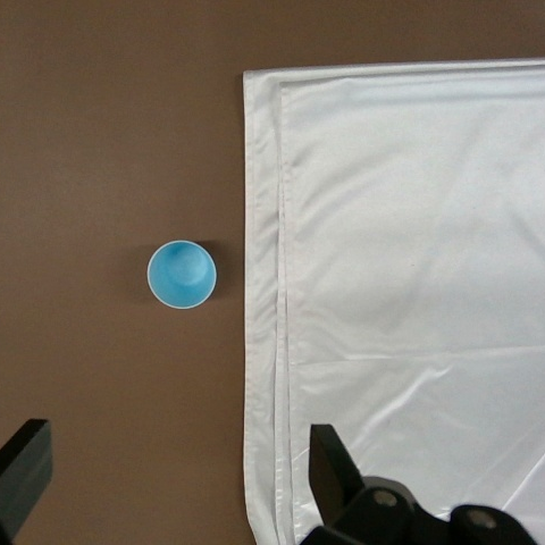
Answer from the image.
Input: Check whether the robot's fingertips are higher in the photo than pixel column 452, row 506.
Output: Yes.
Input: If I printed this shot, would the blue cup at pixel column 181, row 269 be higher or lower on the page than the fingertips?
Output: Higher.
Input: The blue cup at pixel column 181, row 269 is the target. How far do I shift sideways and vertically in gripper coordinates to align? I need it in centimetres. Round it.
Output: 3 centimetres left, then 4 centimetres up.
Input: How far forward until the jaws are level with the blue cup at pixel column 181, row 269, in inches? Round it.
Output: 16 inches.
